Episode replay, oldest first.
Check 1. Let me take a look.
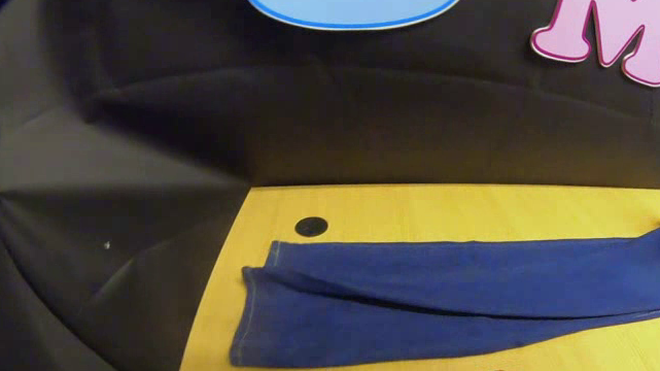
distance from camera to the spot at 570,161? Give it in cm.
The distance from the camera to the spot at 570,161 is 55.6 centimetres.
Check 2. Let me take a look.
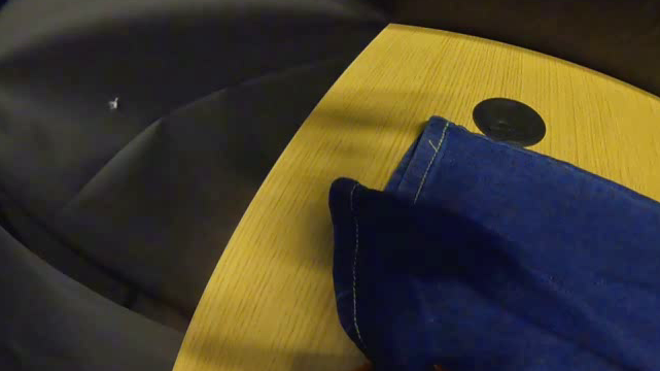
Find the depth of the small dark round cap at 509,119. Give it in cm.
The camera depth at the small dark round cap at 509,119 is 22.5 centimetres.
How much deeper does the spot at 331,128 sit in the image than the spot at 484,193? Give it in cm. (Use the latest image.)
The depth gap between the spot at 484,193 and the farther spot at 331,128 is 6.5 centimetres.
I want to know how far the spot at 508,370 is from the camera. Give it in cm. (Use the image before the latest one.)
In camera coordinates, the spot at 508,370 has a depth of 26.7 centimetres.
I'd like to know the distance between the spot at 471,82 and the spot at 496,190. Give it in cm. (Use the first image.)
From the spot at 471,82 to the spot at 496,190 it is 29.1 centimetres.
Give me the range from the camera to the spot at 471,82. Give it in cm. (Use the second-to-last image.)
The depth of the spot at 471,82 is 45.6 centimetres.
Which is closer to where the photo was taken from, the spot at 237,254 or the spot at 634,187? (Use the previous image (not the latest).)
Between the spot at 237,254 and the spot at 634,187, the lens is nearest to the spot at 237,254.
